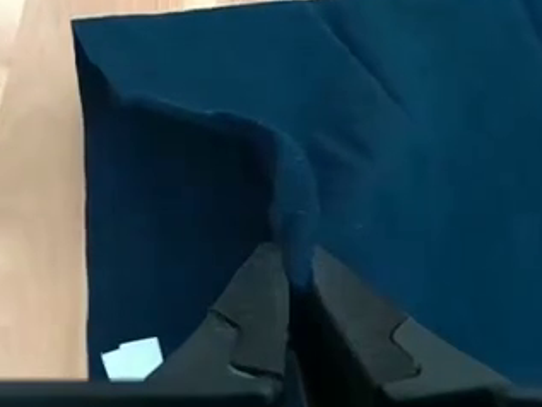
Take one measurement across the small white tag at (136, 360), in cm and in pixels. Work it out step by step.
Actual size: about 2.2 cm
Opposite edges: (106, 371), (161, 352)
Apparent size = sqrt((161 - 106)^2 + (371 - 352)^2) = 58 px
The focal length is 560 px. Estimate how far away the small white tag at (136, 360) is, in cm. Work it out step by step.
Depth = focal length * actual size / apparent size = 560 * 2.2 / 58 = 21.2 cm
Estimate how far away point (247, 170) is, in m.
0.239
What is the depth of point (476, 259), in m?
0.214
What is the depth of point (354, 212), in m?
0.224
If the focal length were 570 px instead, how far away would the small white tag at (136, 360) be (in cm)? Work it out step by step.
Depth = focal length * actual size / apparent size = 570 * 2.2 / 58 = 21.6 cm
